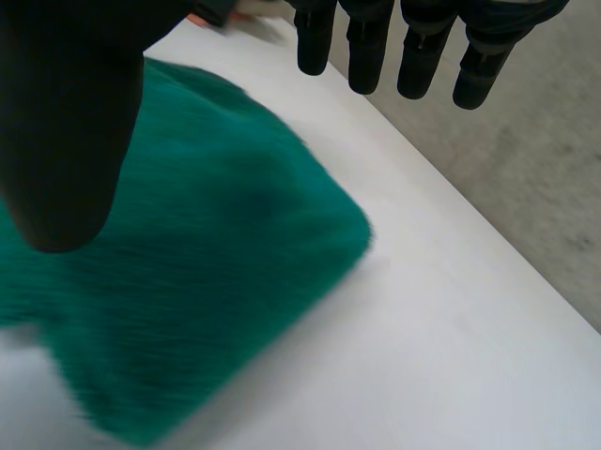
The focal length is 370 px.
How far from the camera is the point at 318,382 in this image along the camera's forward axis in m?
0.19

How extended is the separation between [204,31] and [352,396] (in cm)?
45.7

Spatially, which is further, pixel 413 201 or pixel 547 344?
pixel 413 201

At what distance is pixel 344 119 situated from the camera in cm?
53.6

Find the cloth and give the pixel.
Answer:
(207, 282)

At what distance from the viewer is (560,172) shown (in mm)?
543

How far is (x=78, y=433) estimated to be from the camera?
0.13 metres

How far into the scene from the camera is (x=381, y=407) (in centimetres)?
20.0

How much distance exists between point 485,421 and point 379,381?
8.7 cm

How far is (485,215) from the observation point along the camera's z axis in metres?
0.61

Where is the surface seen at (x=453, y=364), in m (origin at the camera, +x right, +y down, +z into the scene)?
(0.111, 0.101, 0.262)

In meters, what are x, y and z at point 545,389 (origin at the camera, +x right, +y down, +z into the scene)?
(0.209, 0.142, 0.309)

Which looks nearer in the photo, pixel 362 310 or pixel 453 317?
pixel 362 310

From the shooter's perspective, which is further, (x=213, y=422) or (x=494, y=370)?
(x=494, y=370)

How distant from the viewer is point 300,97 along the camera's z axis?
49.3cm

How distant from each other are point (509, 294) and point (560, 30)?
0.40 metres

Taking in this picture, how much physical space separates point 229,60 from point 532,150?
1.532 ft

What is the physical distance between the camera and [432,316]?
291 millimetres
